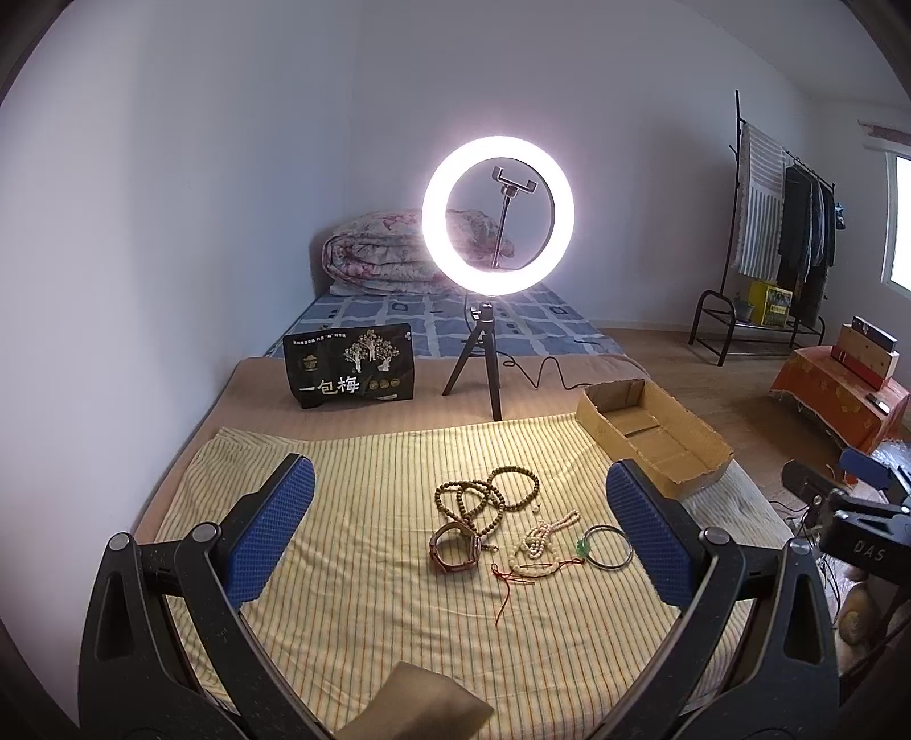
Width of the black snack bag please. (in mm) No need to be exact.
Maybe 118 millimeters.

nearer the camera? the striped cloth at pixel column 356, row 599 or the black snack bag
Closer: the striped cloth

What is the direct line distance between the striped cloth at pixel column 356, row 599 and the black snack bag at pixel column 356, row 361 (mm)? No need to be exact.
Somewhere around 406 millimeters.

